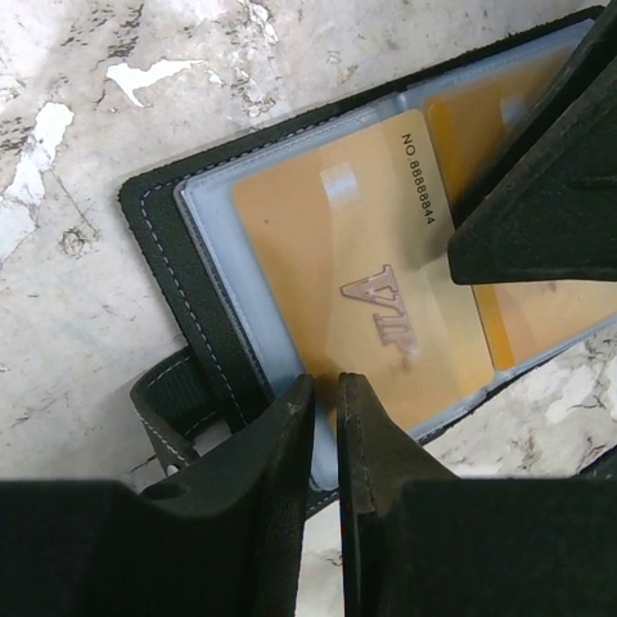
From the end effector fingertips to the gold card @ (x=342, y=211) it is 5 cm.
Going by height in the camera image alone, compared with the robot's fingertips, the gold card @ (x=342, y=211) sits higher.
